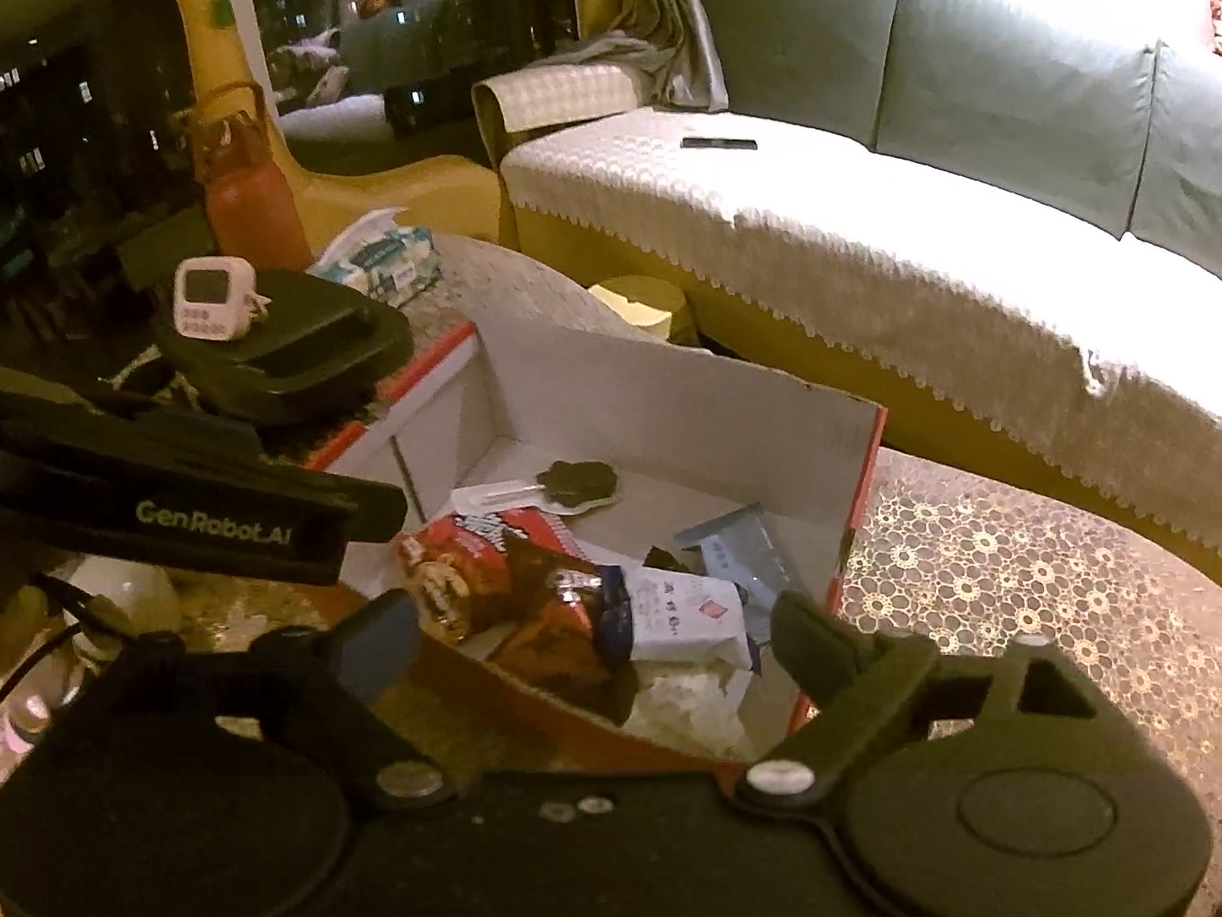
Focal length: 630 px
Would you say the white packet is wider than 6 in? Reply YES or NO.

NO

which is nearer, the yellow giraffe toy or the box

box

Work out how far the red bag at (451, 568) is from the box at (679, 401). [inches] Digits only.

6.8

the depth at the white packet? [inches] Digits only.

11.7

